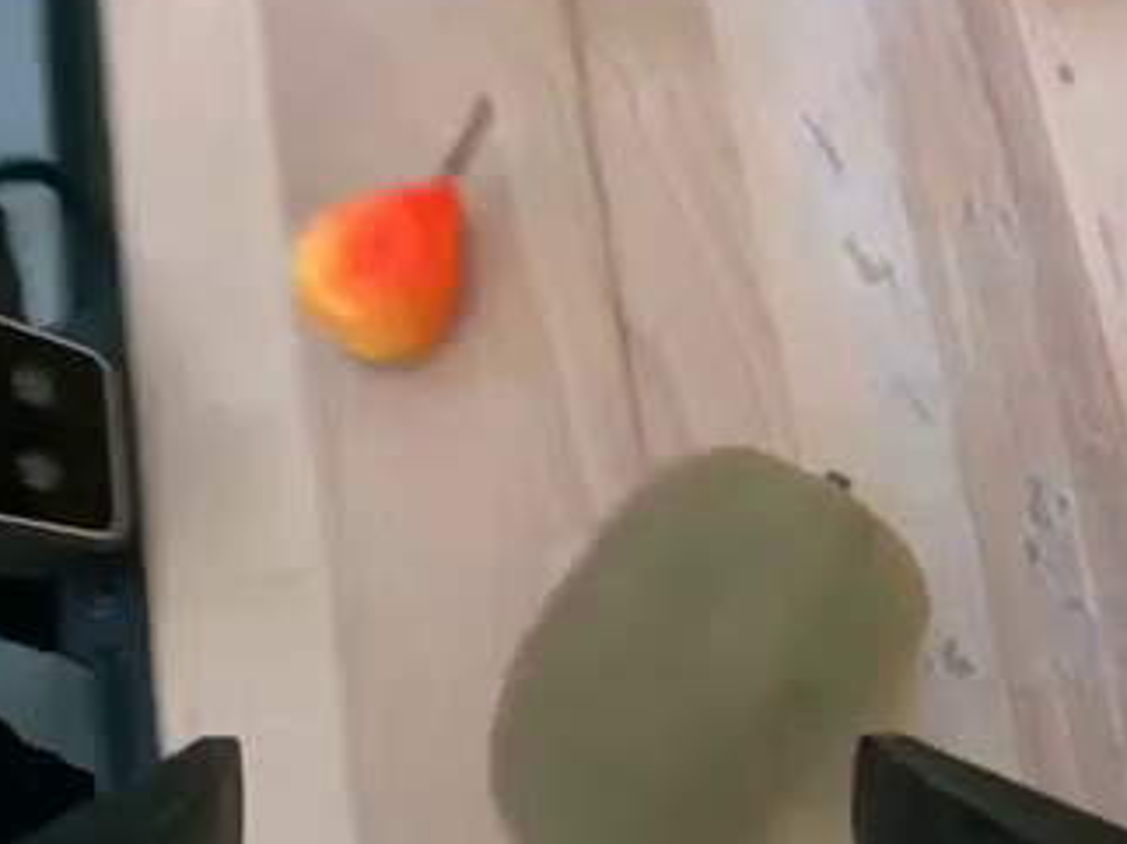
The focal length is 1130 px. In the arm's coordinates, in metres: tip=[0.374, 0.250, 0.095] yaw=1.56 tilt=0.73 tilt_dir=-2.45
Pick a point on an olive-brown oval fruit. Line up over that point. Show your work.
Olive-brown oval fruit: at (701, 681)
Where the gripper would land: (690, 783)
Gap right in the image: about 0.003 m
Gap up in the image: about 0.013 m
Image right, in the arm's axes = (cos(yaw), sin(yaw)) = (cos(1.56), sin(1.56)) = (0.011, 1.000)
Image up, in the arm's axes = (-sin(yaw), cos(yaw)) = (-1.000, 0.011)
Move = gap right * image right + gap up * image up = 0.003 * (0.011, 1.000) + 0.013 * (-1.000, 0.011) = (-0.013, 0.003) m
Target = tip + move = (0.374, 0.250) + (-0.013, 0.003) = (0.361, 0.253) m
Distance to move = sqrt((-0.013)^2 + 0.003^2) = 0.013 m
Lined up already (within 0.02 m)? 0.013 < 0.02, so yes
